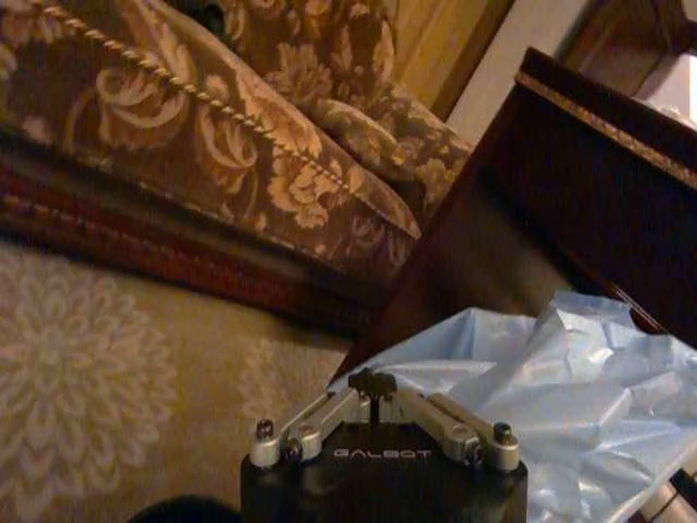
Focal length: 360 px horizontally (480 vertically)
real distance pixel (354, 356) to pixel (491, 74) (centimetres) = 247
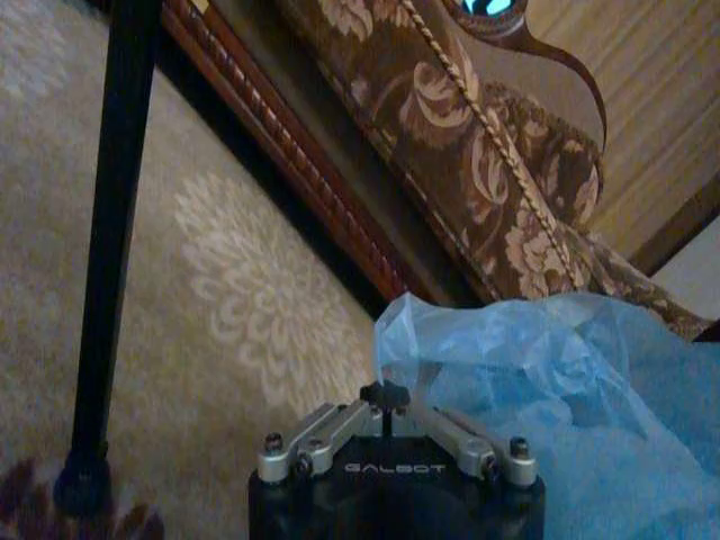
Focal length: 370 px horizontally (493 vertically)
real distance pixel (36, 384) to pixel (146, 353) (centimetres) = 10
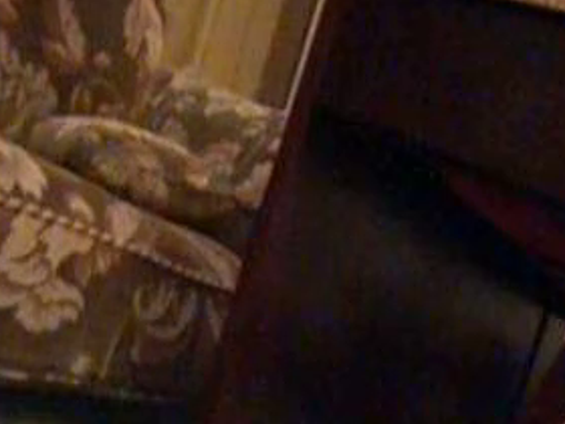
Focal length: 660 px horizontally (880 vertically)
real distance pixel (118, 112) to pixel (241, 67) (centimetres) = 164
